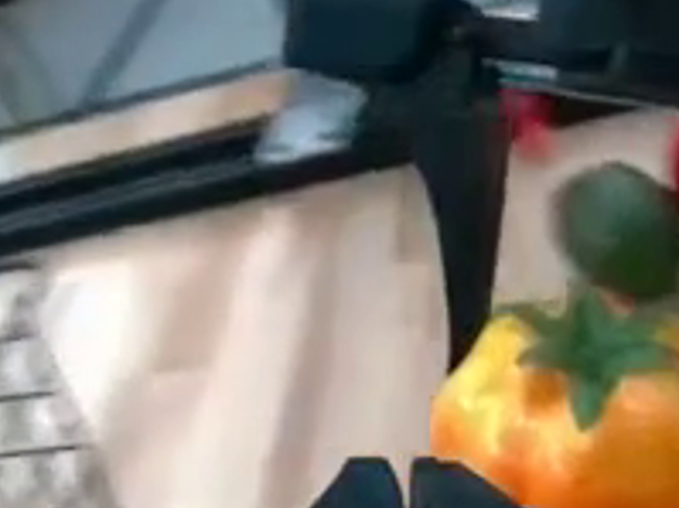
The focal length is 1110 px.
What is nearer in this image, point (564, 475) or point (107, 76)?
point (564, 475)

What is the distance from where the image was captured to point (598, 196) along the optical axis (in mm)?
478

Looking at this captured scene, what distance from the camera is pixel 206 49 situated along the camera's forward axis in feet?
10.498

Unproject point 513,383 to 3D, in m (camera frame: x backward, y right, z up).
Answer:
(-0.269, 0.042, -0.032)

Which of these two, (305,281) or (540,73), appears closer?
(540,73)

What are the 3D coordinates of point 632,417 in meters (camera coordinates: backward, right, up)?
(-0.257, 0.068, -0.038)

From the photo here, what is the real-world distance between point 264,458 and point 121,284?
0.204 metres

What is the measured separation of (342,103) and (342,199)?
74 mm

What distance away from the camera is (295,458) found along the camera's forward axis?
1.555ft

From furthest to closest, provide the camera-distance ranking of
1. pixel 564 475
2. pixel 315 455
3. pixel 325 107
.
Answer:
1. pixel 325 107
2. pixel 315 455
3. pixel 564 475

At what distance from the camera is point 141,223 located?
700 millimetres

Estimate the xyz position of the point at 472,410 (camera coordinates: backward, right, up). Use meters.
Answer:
(-0.273, 0.033, -0.039)

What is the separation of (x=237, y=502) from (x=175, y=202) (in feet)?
0.891

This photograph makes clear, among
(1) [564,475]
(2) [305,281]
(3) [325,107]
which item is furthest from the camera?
(3) [325,107]

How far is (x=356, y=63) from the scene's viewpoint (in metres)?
0.276

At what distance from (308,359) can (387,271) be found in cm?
6.9

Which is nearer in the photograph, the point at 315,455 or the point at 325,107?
the point at 315,455

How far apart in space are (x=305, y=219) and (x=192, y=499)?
210 mm

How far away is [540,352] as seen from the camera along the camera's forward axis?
270 mm

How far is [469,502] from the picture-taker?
3.67 inches

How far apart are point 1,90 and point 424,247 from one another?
125.85 inches

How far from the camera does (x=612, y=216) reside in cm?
47.0

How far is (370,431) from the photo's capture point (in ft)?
1.554
